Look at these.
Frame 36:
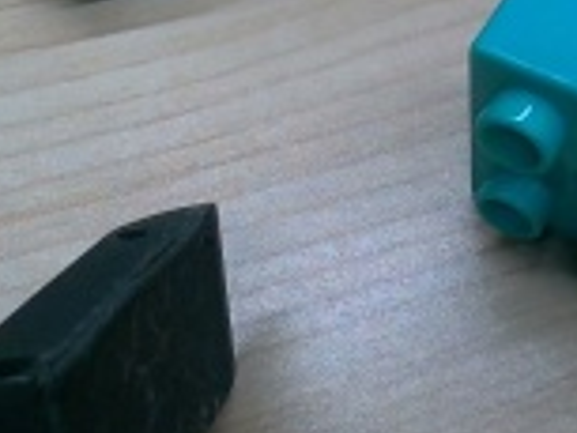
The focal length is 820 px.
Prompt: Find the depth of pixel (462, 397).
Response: Approximately 0.099 m.

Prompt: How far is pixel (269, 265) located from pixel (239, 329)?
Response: Approximately 0.009 m.

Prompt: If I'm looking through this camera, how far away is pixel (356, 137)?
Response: Approximately 0.120 m.

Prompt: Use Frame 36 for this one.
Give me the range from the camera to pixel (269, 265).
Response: Approximately 0.113 m.

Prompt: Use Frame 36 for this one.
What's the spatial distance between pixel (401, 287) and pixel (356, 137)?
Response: Approximately 0.025 m.

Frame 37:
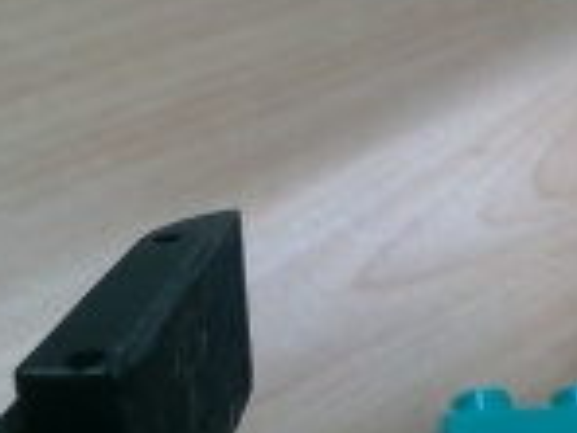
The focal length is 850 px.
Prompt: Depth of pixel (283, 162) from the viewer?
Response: Approximately 0.182 m.

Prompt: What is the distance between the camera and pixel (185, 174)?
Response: Approximately 0.180 m.

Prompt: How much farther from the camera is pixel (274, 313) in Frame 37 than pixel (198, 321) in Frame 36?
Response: 0.079 m.

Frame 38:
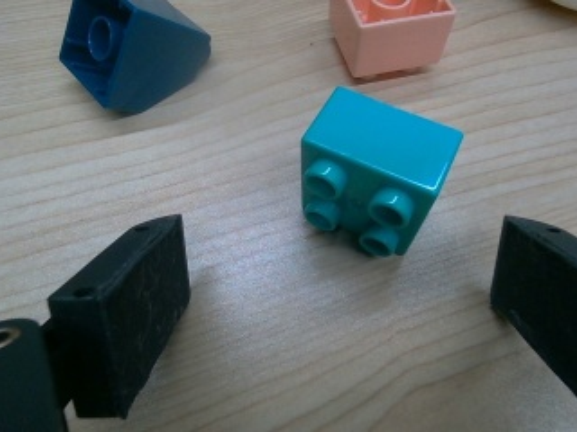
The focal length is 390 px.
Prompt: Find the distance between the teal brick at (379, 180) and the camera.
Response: Approximately 0.084 m.

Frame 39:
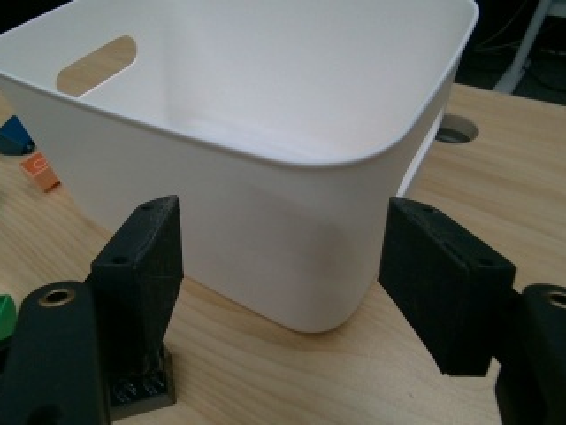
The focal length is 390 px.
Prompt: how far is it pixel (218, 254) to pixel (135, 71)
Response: Approximately 0.210 m.

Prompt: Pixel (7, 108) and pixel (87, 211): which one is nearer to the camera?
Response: Pixel (87, 211).

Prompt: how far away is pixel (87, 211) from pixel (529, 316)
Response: Approximately 0.294 m.

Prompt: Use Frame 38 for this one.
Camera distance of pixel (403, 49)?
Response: Approximately 0.126 m.

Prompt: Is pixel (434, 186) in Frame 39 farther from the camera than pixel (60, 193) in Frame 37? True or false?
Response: True.

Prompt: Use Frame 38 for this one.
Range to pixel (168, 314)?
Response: Approximately 0.080 m.

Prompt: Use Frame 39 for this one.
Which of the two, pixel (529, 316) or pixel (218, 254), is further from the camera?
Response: Pixel (218, 254).

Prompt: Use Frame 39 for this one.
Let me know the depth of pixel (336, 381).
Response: Approximately 0.225 m.

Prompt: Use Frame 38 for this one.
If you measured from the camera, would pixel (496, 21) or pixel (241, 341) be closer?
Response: Pixel (241, 341).

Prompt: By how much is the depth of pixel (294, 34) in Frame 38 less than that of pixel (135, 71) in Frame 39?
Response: 0.175 m.

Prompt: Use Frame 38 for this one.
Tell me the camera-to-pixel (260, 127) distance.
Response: Approximately 0.130 m.

